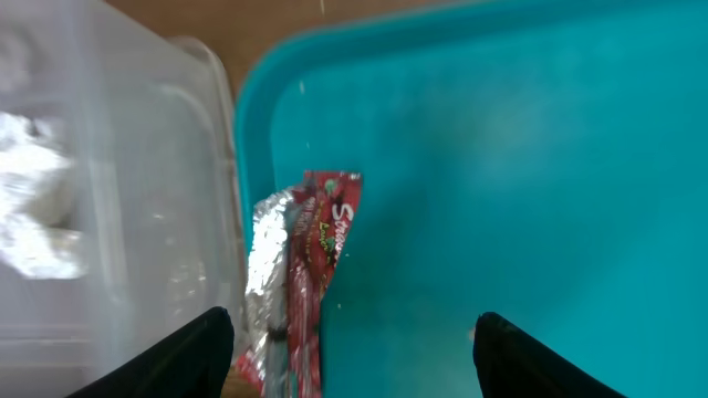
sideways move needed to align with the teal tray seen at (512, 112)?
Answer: right: 74mm
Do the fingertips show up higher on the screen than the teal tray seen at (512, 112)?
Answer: no
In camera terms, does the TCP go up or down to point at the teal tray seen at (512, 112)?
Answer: up
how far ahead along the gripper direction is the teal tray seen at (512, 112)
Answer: about 98mm
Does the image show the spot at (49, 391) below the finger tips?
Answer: yes
